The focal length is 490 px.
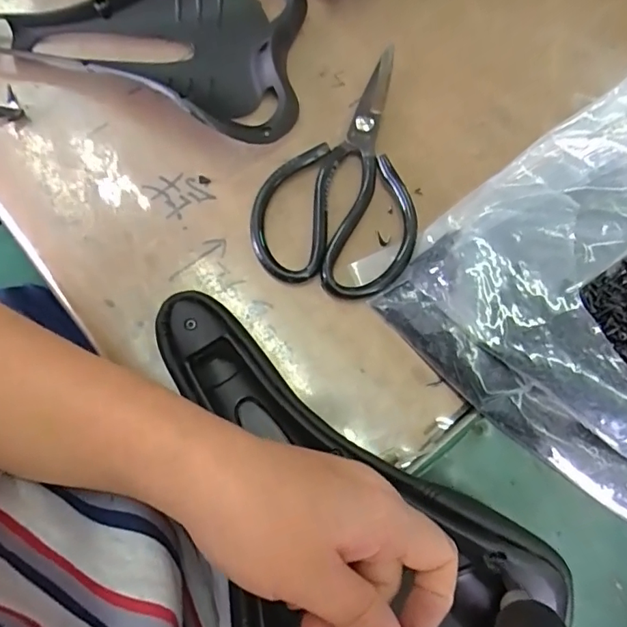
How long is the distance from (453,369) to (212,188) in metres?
0.195

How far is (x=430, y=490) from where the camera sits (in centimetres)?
23.0

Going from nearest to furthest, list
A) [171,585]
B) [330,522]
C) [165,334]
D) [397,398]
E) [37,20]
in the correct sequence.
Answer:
1. [330,522]
2. [171,585]
3. [165,334]
4. [397,398]
5. [37,20]

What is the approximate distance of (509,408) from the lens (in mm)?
282

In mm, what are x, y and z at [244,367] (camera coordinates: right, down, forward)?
(-39, 30, 277)

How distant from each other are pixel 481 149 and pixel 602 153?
82mm

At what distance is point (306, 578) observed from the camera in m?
0.190

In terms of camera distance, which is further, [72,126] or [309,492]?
[72,126]

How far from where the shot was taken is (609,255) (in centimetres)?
29.0

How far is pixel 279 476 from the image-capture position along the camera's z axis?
196 mm

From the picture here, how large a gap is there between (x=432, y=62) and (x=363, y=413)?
0.254 metres

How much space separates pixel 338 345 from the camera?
1.015 ft

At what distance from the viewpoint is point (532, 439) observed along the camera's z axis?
0.284 meters

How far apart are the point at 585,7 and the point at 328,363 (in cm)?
33.2

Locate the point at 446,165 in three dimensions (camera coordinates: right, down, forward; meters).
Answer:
(0.090, -0.101, 0.337)

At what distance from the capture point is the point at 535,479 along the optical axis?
291 mm

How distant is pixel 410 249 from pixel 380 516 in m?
0.175

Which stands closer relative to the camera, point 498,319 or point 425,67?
point 498,319

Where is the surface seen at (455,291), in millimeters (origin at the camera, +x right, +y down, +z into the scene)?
(84, -13, 292)

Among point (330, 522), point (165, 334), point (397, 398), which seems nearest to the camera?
point (330, 522)

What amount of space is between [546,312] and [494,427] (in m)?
0.075

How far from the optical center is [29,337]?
0.725 ft

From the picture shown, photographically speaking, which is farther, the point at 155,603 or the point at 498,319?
the point at 498,319
